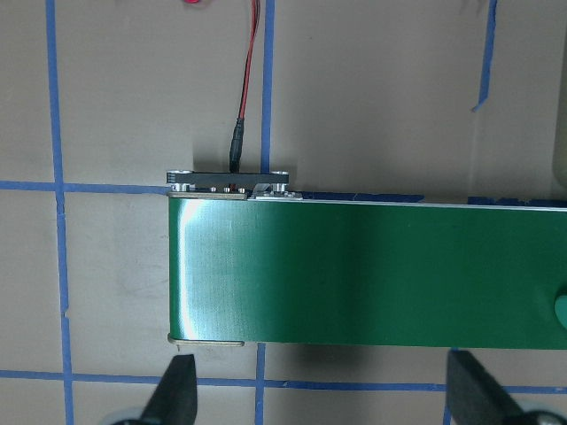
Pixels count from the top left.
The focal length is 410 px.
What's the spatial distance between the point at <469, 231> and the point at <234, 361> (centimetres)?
approx. 31.5 cm
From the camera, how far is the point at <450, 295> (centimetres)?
approx. 42.3 cm
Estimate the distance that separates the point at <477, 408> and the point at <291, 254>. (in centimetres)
approx. 29.9 cm
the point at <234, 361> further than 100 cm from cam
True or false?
false
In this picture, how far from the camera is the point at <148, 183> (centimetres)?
approx. 47.6 cm
